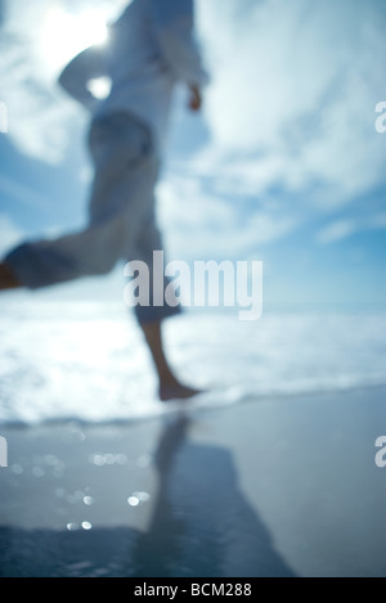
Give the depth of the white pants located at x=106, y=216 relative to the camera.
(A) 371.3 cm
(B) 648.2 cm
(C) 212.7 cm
(C)
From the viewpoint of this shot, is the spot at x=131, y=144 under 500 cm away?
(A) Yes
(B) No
(A)
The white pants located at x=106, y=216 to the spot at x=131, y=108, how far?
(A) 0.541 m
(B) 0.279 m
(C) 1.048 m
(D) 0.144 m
(A)
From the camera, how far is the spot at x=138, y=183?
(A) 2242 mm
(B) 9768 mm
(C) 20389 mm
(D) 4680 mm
(A)
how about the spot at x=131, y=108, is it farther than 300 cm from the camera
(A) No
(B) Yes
(A)
